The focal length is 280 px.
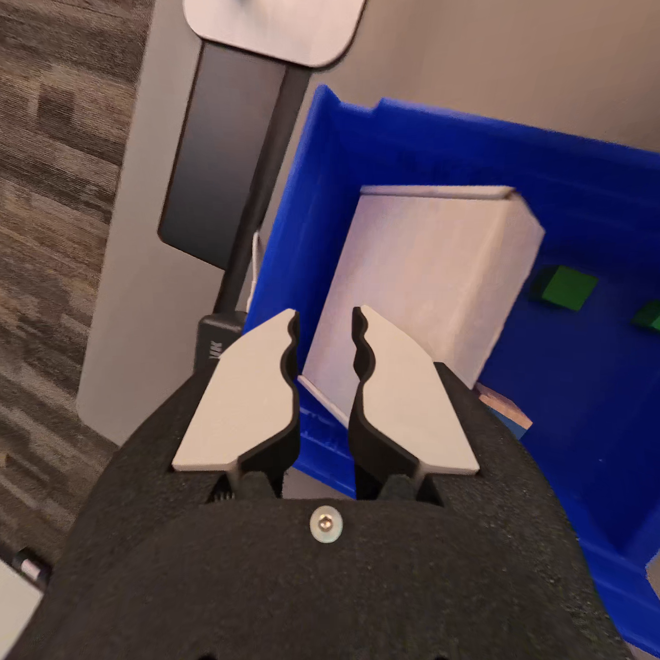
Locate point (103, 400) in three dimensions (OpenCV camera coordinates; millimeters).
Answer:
(-291, 91, 356)

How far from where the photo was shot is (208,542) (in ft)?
0.153

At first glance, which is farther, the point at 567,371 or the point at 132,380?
the point at 132,380

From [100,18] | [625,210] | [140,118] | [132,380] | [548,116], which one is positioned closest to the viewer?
[625,210]

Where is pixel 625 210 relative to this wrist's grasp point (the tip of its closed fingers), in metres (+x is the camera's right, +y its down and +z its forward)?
(0.155, -0.054, 0.000)

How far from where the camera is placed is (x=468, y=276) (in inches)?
5.23

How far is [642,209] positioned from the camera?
0.139 metres

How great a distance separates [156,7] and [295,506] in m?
0.432

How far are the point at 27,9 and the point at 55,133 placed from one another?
47.9 centimetres

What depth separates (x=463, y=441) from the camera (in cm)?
6.8

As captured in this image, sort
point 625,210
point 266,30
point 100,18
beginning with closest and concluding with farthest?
point 625,210 < point 266,30 < point 100,18

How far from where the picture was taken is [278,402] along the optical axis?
0.256ft

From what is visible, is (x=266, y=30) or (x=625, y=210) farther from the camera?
(x=266, y=30)

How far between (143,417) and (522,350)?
1.361ft

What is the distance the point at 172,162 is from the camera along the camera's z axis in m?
0.284

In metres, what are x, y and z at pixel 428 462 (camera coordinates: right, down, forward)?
(0.023, 0.030, 0.063)

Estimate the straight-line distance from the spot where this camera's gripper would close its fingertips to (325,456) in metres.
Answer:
0.107

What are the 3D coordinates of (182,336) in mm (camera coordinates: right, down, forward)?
(-166, 8, 311)

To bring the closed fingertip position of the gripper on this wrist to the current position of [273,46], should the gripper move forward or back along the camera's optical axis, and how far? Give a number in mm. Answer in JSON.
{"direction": "forward", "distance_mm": 95}

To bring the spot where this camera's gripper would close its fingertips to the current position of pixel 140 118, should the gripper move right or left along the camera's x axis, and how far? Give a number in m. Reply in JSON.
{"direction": "left", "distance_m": 0.194}

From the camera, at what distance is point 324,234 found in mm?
203

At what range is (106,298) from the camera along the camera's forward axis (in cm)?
33.1

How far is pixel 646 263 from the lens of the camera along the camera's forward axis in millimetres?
187

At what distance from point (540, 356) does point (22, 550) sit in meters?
2.969

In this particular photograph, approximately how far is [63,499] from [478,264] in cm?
242.2

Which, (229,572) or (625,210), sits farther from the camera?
(625,210)

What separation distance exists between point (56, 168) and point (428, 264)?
1.814m
